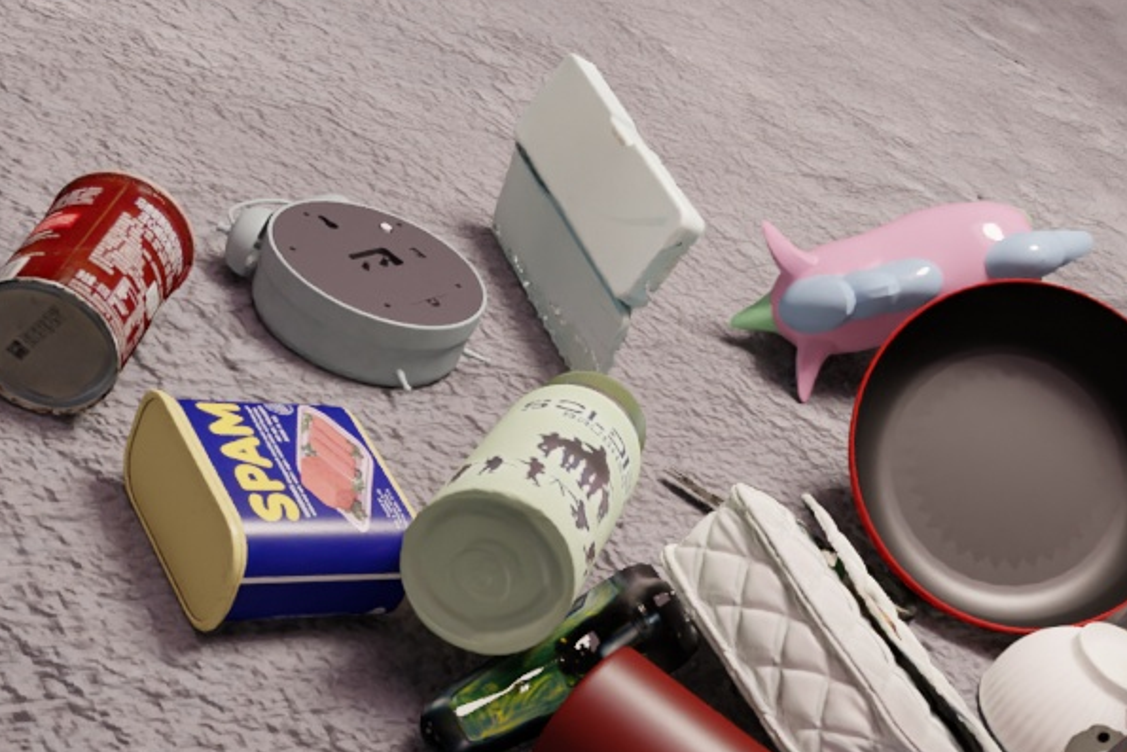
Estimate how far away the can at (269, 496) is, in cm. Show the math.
Opposite edges: (133, 511), (412, 511)
True span across the line of sight ≈ 12.4 cm
Span in the image = 412 − 133 = 279 px
Focal length ≈ 1740 px
Distance from the camera = focal length × true span ÷ span in the image = 1740 × 12.4 ÷ 279 = 77.3 cm
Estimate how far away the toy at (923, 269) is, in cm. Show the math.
Opposite edges: (794, 392), (1092, 237)
True span across the line of sight ≈ 22.6 cm
Span in the image = √((1092 − 794)² + (392 − 237)²) = 336 px
Distance from the camera = focal length × true span ÷ span in the image = 1740 × 22.6 ÷ 336 = 117.0 cm
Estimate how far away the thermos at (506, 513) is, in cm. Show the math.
Opposite edges: (636, 401), (431, 633)
True span across the line of sight ≈ 14.8 cm
Span in the image = √((636 − 431)² + (633 − 401)²) = 310 px
Distance from the camera = focal length × true span ÷ span in the image = 1740 × 14.8 ÷ 310 = 83.1 cm
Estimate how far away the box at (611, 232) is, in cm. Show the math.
Opposite edges: (569, 55), (605, 371)
True span across the line of sight ≈ 19.1 cm
Span in the image = √((605 − 569)² + (371 − 55)²) = 318 px
Distance from the camera = focal length × true span ÷ span in the image = 1740 × 19.1 ÷ 318 = 104.5 cm
